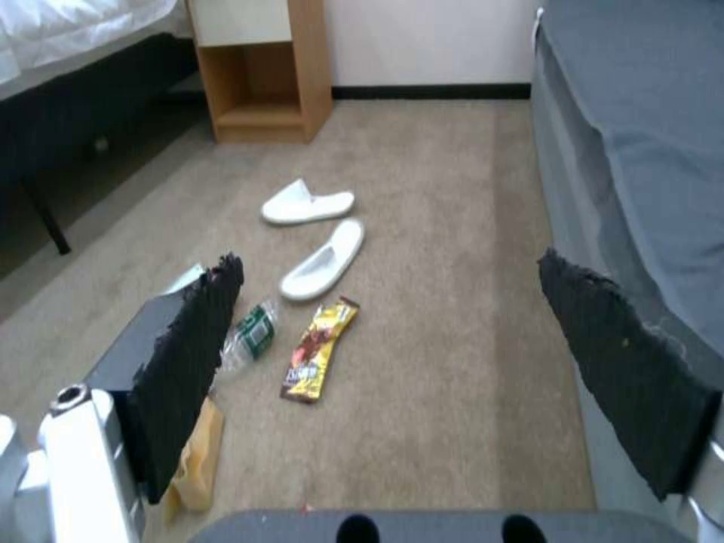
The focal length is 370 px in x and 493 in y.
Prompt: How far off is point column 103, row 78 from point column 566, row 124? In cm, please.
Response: Around 124.6 centimeters.

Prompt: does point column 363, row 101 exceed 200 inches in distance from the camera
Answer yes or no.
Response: No.

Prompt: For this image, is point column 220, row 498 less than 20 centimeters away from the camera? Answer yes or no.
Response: No.

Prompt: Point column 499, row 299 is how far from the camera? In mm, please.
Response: Around 756 millimeters.

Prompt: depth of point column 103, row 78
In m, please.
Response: Around 1.085 meters.

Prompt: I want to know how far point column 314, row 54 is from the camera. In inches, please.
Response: Around 54.9 inches.

